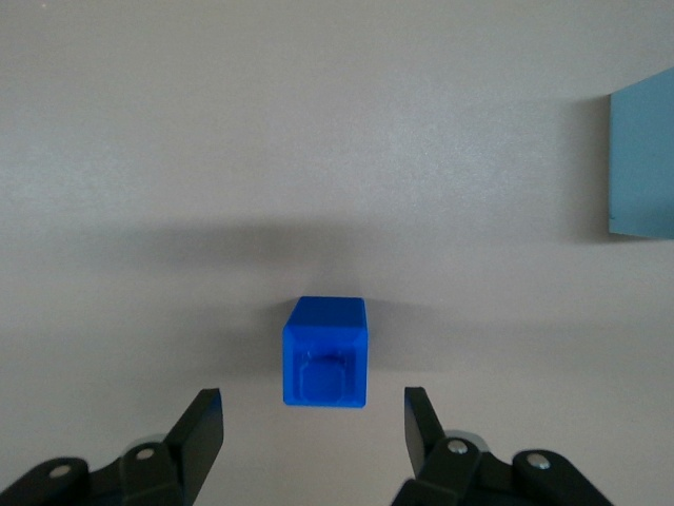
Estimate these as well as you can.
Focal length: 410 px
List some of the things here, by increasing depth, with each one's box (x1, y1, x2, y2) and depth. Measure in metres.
- blue plastic cube: [283, 296, 369, 408]; 0.214 m
- light blue box: [610, 69, 674, 238]; 0.232 m

